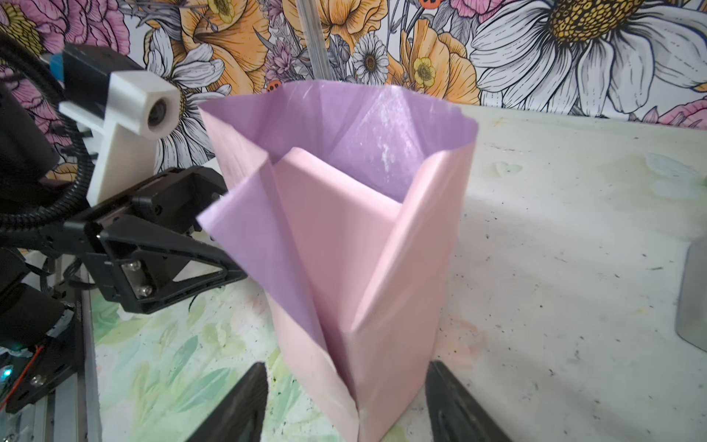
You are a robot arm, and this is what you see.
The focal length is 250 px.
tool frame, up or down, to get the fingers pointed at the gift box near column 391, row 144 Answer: up
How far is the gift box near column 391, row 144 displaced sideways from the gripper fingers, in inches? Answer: right 1.1 in
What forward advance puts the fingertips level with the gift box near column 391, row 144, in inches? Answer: 3.5 in
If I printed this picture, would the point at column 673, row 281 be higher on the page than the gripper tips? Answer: yes
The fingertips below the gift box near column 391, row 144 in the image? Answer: yes
